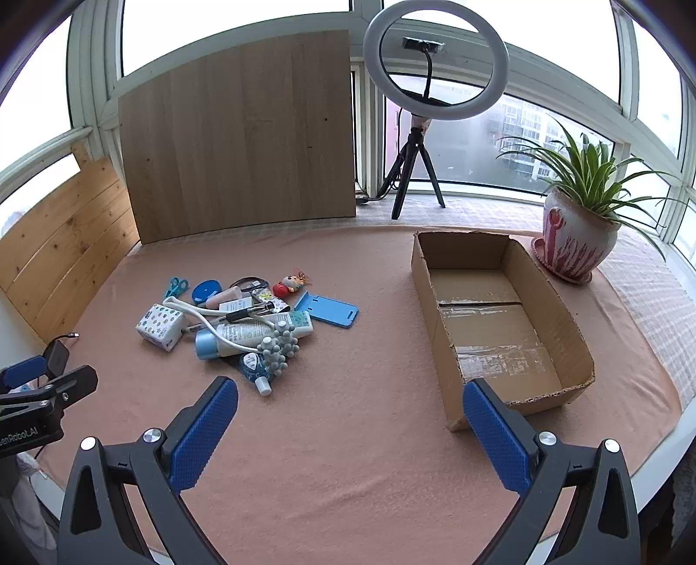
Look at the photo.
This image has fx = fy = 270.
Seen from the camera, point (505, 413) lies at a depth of 76 mm.
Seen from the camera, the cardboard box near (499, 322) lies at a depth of 318 mm.
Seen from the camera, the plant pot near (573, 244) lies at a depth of 321 mm.
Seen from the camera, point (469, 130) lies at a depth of 533 mm.
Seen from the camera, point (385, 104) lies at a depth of 488 mm.
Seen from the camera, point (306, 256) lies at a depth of 439 mm.
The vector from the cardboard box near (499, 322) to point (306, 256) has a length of 315 mm.
